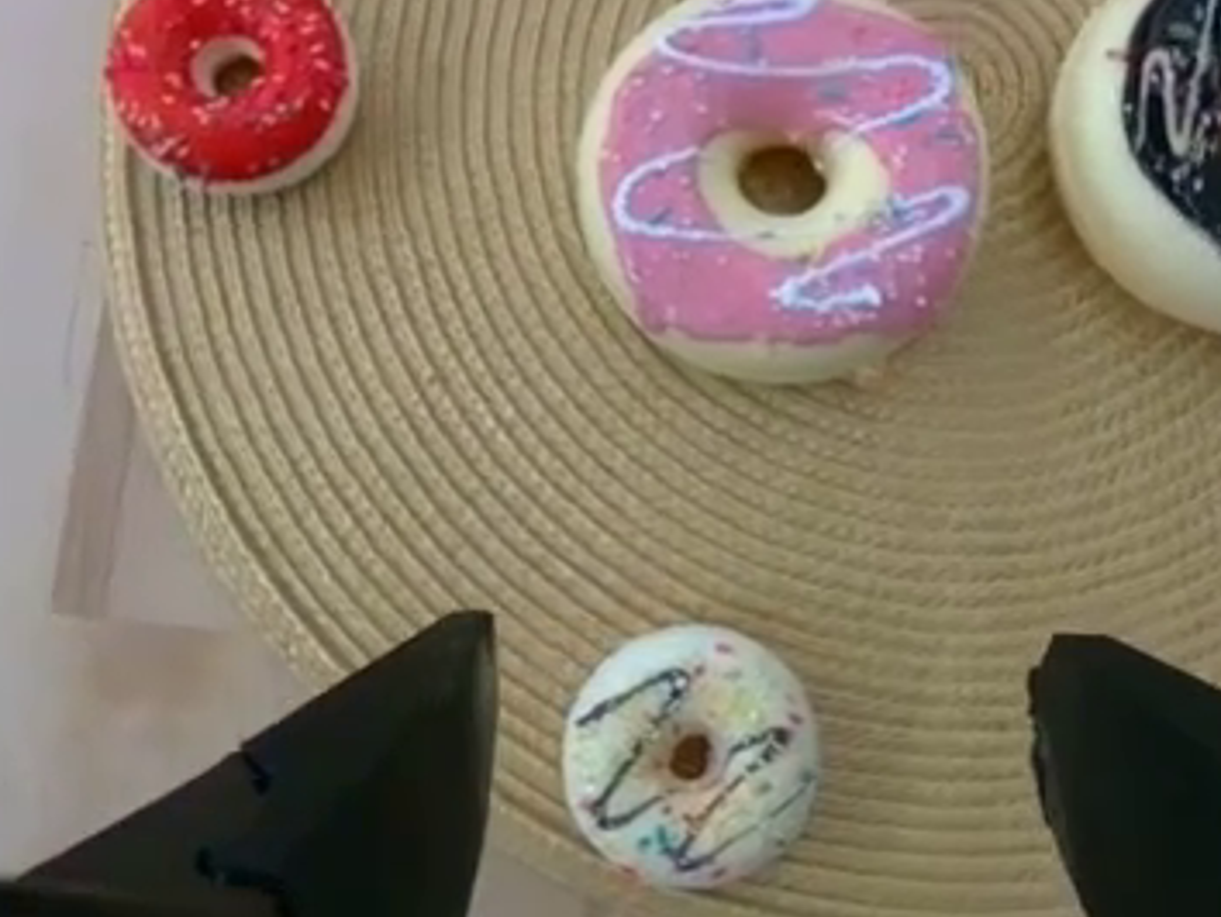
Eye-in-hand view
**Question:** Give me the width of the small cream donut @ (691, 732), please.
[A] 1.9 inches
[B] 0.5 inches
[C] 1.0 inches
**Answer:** A

